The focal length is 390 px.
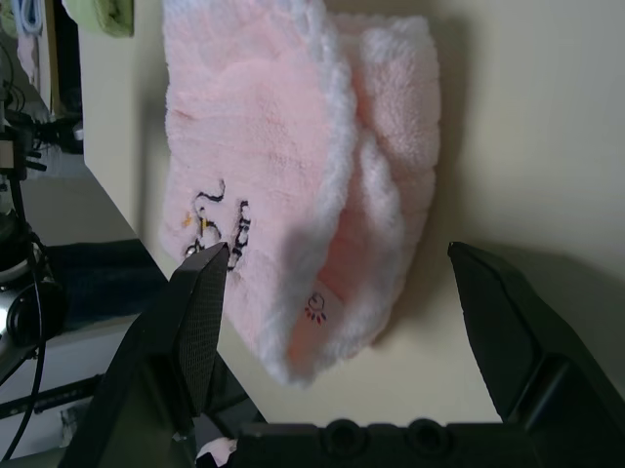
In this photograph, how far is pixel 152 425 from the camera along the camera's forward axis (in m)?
0.078

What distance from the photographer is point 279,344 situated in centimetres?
13.2

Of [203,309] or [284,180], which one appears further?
[284,180]

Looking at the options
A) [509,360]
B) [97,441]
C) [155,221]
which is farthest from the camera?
[155,221]

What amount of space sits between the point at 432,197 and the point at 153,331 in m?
0.107

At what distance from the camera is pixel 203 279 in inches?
4.05

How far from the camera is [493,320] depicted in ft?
0.318

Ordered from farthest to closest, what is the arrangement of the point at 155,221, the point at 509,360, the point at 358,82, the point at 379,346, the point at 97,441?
the point at 155,221 → the point at 379,346 → the point at 358,82 → the point at 509,360 → the point at 97,441

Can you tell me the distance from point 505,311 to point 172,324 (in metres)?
0.077

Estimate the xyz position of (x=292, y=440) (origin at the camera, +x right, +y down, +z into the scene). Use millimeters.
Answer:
(-2, 33, 60)

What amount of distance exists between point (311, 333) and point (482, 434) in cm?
8.4

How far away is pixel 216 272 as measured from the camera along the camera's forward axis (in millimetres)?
116

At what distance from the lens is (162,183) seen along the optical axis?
37.1 centimetres

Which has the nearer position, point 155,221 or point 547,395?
point 547,395

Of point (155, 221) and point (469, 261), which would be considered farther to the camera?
point (155, 221)

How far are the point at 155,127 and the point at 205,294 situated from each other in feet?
1.011

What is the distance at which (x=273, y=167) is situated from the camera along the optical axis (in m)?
0.155

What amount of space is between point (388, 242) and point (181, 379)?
0.258ft

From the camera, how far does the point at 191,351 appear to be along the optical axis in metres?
0.089

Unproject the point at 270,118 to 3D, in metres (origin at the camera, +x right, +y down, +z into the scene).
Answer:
(-0.014, -0.046, 0.155)

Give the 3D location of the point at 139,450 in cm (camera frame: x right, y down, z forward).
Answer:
(-3.1, 4.1, 7.1)

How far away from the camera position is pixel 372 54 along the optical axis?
0.390ft
